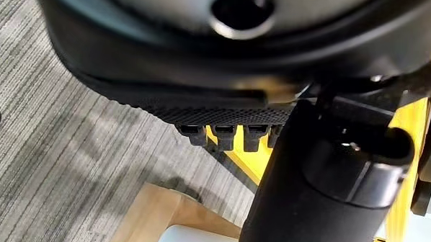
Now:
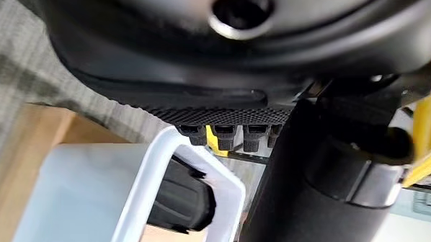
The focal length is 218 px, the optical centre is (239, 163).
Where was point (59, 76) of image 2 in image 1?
[173, 156]
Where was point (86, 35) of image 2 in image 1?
on the gripper
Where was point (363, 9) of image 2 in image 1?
on the gripper
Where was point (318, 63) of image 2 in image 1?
on the gripper
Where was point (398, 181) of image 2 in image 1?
on the gripper
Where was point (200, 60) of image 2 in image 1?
on the gripper
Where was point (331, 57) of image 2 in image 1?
on the gripper
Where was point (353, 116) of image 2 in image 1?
on the gripper
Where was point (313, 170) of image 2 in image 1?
on the gripper
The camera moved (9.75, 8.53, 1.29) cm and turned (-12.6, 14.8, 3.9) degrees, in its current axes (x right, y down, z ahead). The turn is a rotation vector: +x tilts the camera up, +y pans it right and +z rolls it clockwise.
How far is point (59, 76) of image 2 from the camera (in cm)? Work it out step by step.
Same point in image 1: (173, 156)
Lens distortion: small
Without the rotation = (173, 156) rotated by (12.6, -14.8, -3.9) degrees = (99, 110)
Parallax in x = 99 - 59 = 40 px
Pixels from centre = 99 - 239 = -140 px
Depth = (focal length * move right - pixels from centre * move ahead) / parallax = (218 * 9.75 - (-140) * 1.29) / 40 = (2125.5 - (-180.6)) / 40 = 2306.1 / 40 = 57.7 cm
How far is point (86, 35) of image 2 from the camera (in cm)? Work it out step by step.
Same point in image 1: it moves with the camera, so can't triangulate
Depth by eye ~ 4.5 cm
